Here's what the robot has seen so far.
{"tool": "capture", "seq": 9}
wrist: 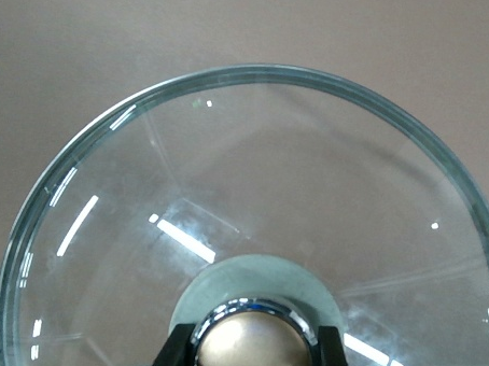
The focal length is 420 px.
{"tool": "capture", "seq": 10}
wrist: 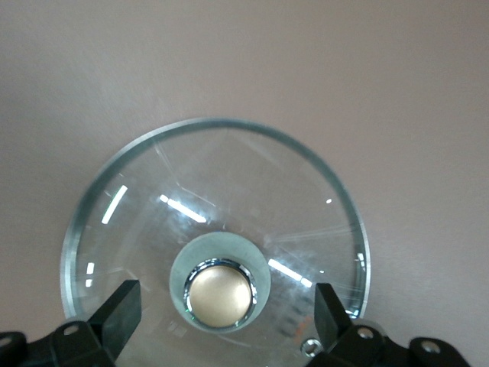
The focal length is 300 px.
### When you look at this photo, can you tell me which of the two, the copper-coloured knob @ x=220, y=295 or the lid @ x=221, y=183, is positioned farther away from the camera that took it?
lid

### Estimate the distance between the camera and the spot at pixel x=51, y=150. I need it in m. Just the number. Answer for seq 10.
0.232

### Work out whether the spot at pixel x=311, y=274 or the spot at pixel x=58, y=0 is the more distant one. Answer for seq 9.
spot at pixel x=58, y=0

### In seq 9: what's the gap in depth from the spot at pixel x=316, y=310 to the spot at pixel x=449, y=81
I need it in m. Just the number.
0.119

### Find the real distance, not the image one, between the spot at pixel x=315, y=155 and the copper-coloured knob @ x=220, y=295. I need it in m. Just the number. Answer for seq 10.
0.134

